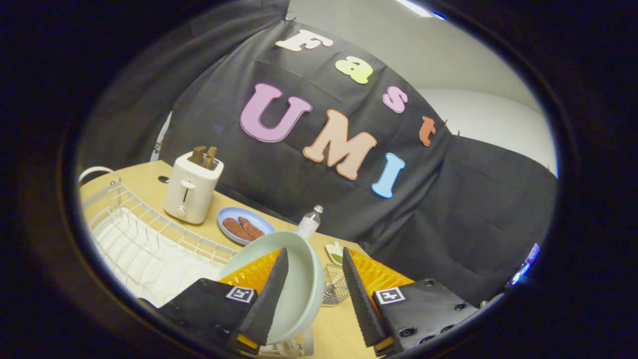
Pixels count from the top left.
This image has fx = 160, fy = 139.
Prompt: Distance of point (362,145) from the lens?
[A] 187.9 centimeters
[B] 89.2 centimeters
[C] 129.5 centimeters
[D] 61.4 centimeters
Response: B

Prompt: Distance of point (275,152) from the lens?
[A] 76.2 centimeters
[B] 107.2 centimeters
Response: A

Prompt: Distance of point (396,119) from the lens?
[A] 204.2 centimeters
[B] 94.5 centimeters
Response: B

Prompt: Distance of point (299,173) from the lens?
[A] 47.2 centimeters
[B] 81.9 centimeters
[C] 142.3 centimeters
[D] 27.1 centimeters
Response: B

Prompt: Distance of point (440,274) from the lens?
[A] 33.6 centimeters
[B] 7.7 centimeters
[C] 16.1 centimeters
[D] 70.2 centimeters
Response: D

